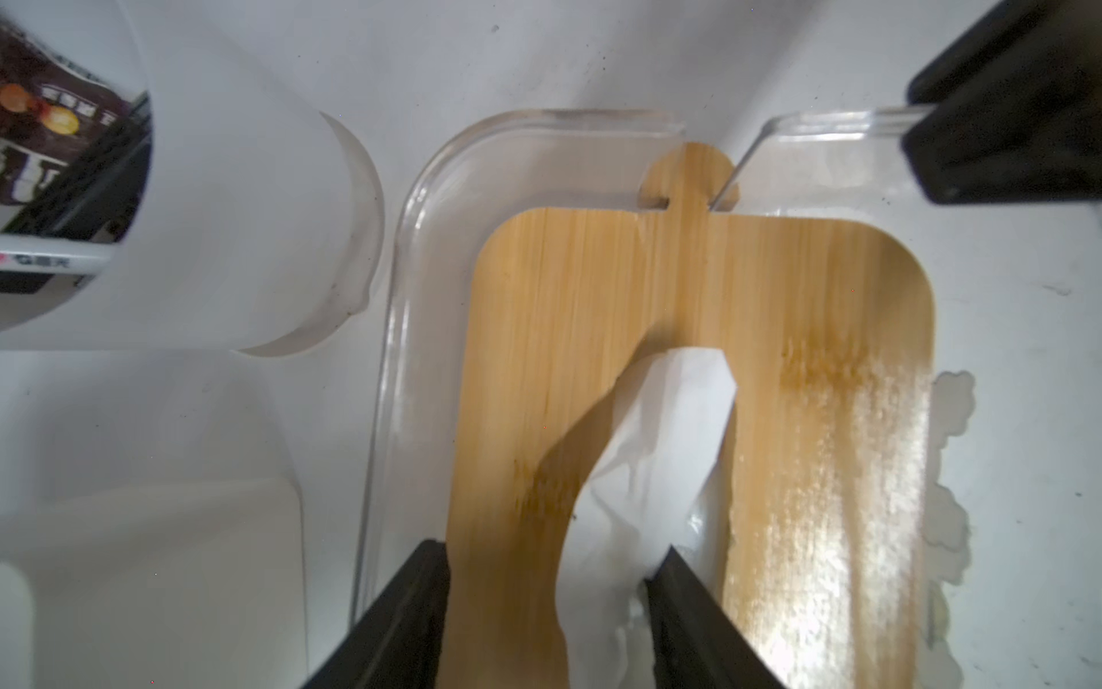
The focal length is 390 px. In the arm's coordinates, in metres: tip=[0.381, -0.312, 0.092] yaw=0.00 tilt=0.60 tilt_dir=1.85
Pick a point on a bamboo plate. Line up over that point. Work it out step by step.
Bamboo plate: at (594, 288)
Where the gripper would land: (544, 555)
Offset right in the picture ≈ 0.013 m
Offset up in the picture ≈ 0.062 m
Picture right, in the arm's axes = (cos(yaw), sin(yaw)) = (cos(0.00), sin(0.00)) = (1.000, 0.000)
Picture up, in the arm's axes = (-sin(yaw), cos(yaw)) = (0.000, 1.000)
Move = offset right * picture right + offset up * picture up = 0.013 * (1.000, 0.000) + 0.062 * (0.000, 1.000) = (0.013, 0.062) m
Goal = tip + move = (0.381, -0.312) + (0.013, 0.062) = (0.394, -0.250) m
Distance to move = sqrt(0.013^2 + 0.062^2) = 0.063 m
Lined up already (within 0.02 m)? 0.063 >= 0.02, so no
